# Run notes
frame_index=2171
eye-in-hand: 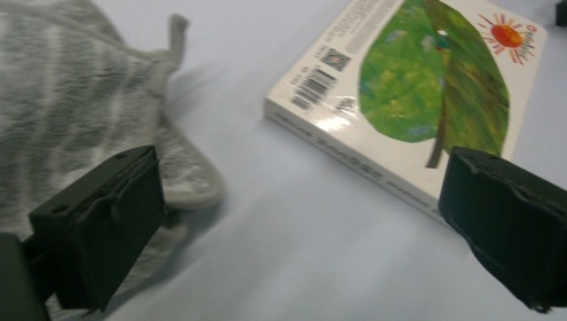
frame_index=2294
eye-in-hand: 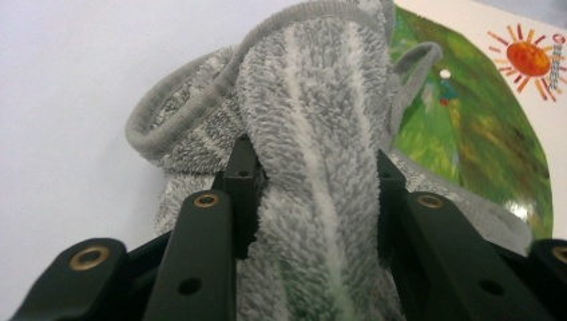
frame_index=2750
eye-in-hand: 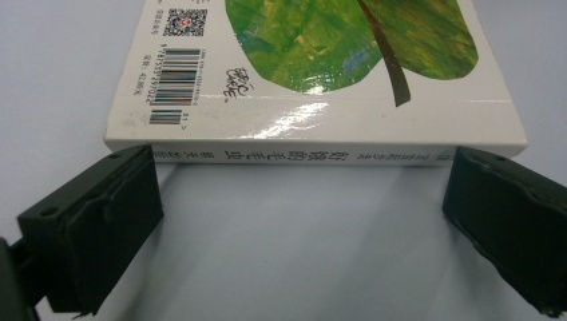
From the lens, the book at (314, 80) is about 89mm away.
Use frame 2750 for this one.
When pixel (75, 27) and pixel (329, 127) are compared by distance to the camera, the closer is pixel (329, 127).
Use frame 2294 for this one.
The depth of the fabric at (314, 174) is 73mm.
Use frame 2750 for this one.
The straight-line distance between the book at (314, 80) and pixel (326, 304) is 67mm.
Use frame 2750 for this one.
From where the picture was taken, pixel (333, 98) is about 87mm away.
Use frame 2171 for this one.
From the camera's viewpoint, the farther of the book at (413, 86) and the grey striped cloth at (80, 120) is the book.
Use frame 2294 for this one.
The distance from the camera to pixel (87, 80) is 159mm.
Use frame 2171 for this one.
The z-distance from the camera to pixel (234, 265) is 133mm.
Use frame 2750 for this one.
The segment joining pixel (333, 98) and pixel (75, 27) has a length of 120mm.
